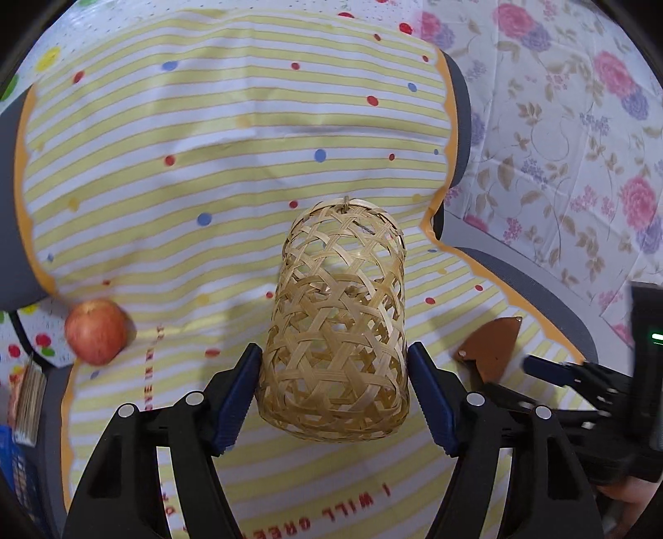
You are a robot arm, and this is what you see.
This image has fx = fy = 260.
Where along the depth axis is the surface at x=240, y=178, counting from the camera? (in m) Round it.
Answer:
The depth is 0.22 metres.
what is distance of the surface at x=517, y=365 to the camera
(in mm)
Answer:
Close to 206 millimetres.
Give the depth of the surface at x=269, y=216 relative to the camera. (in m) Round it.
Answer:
Looks like 0.26 metres.
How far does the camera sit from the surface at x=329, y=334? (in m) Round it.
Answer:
About 0.10 metres from the camera.
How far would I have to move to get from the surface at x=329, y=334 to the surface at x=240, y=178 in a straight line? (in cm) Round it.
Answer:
I get 19 centimetres.
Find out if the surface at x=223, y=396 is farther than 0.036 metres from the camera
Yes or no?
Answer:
yes
